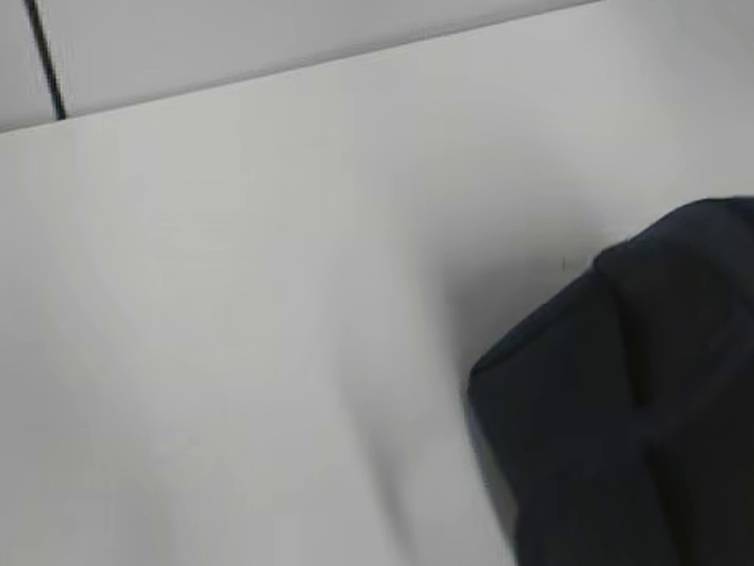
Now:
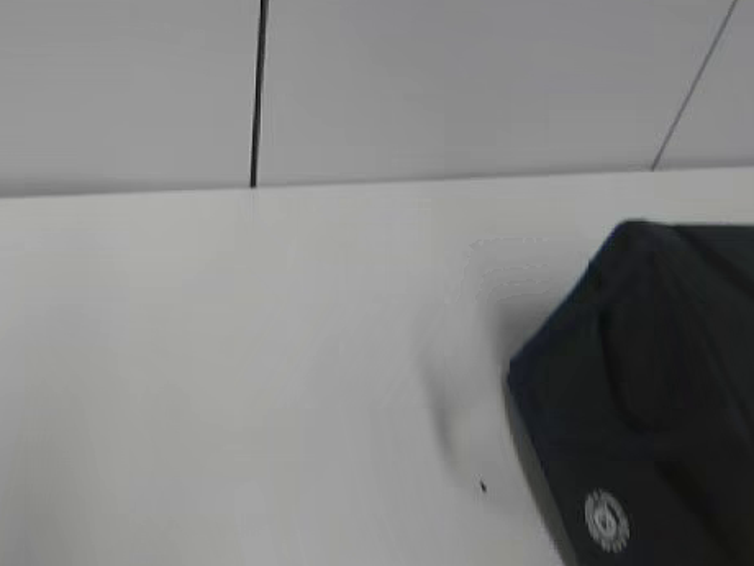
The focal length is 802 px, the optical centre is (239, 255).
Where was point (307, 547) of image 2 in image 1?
out of view
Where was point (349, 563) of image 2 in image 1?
out of view
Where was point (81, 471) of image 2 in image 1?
out of view
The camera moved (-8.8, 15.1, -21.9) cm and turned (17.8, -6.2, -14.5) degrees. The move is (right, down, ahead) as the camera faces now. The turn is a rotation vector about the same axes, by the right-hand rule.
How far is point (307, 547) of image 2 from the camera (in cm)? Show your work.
Match in image 1: out of view, so can't triangulate
Depth ≈ 54.7 cm
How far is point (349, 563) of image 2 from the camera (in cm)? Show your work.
Match in image 1: out of view, so can't triangulate
Depth ≈ 54.0 cm
